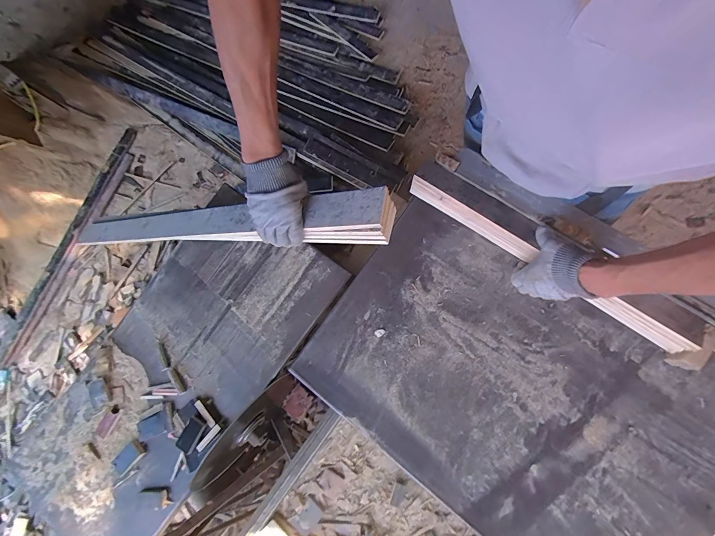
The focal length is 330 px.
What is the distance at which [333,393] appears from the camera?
666mm

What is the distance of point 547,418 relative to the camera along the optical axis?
1.974 ft

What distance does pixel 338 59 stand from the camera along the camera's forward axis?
1.725 meters

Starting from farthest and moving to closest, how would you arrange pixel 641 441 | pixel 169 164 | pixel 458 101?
pixel 169 164
pixel 458 101
pixel 641 441

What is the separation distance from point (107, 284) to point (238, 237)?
1.477m

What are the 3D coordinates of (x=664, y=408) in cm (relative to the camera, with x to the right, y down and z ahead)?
(52.7, 24.2, 57.5)

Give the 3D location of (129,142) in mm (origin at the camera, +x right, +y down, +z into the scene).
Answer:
(-1316, -726, 1925)

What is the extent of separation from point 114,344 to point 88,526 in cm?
38.1

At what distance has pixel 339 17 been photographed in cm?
172.5

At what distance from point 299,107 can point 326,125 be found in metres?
0.145

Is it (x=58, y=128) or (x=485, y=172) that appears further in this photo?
(x=58, y=128)

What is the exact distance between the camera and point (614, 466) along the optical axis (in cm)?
57.3

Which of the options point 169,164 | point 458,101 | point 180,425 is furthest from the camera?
point 169,164

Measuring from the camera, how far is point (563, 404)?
602mm

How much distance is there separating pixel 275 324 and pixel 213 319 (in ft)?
0.497

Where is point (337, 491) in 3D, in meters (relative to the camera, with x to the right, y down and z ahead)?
(-0.041, 0.462, 0.692)

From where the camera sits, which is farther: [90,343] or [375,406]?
[90,343]

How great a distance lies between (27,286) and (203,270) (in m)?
1.808

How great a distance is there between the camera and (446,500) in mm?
604

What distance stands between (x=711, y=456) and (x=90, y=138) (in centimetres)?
255.2

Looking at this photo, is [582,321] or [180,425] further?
[180,425]

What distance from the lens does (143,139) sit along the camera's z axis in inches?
77.59

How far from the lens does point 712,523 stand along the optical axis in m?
0.543
